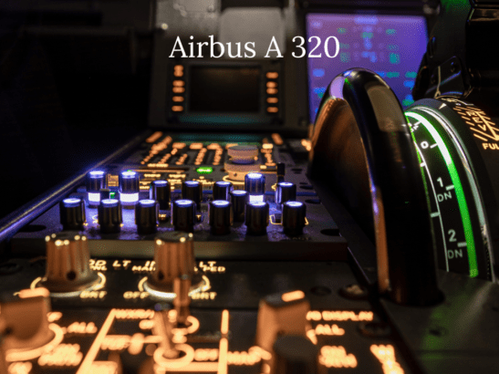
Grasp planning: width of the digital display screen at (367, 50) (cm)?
16.6 cm wide.
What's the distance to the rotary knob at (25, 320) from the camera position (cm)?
About 21.4 cm from the camera.
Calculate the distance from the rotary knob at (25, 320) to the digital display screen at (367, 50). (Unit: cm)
Approximately 67.3 cm.
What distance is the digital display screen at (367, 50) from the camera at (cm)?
It's about 79.5 cm away.
